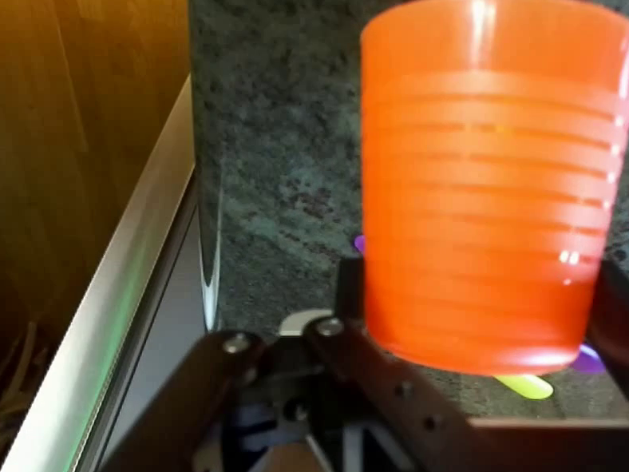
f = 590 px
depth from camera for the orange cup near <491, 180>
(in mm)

124 mm

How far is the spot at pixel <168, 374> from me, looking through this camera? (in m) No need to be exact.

0.11 m

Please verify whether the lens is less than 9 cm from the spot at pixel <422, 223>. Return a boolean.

false

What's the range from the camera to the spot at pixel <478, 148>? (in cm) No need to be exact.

12 cm

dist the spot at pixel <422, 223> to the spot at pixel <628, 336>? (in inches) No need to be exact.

2 in

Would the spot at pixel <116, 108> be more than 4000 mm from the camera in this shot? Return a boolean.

false

